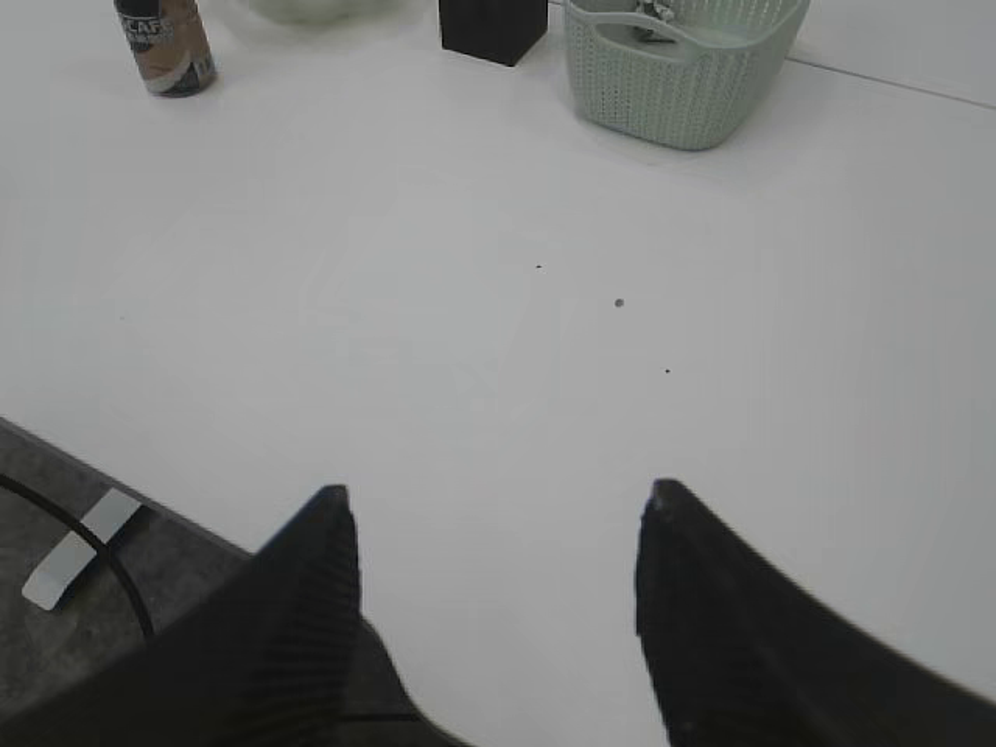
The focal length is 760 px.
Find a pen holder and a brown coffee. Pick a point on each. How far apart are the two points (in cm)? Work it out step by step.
Pen holder: pixel (489, 30), depth ≈ 64.1 cm
Brown coffee: pixel (164, 30), depth ≈ 58.1 cm
Gap across the image ≈ 24.6 cm
Depth gap = 64.1 - 58.1 = 6.0 cm
Straight-line distance = √(gap across the image² + depth gap²) = √(24.6² + 6.0²) = 25.3 cm
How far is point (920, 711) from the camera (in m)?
0.063
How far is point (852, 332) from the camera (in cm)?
45.6
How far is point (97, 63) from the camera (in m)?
0.664
